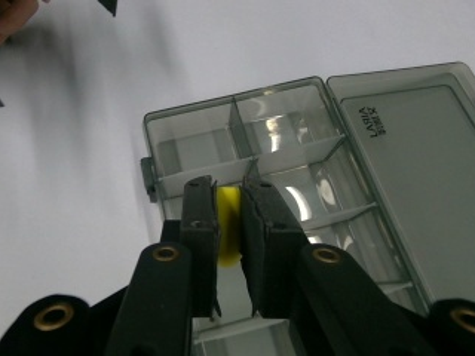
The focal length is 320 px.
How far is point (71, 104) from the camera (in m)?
0.273
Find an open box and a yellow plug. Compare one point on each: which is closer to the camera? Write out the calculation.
Open box: at (294, 162), depth ≈ 23.6 cm
Yellow plug: at (229, 229), depth ≈ 9.2 cm
Depths: 9.2 < 23.6
Answer: yellow plug
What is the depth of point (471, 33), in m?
0.285
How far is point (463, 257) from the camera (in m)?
0.220
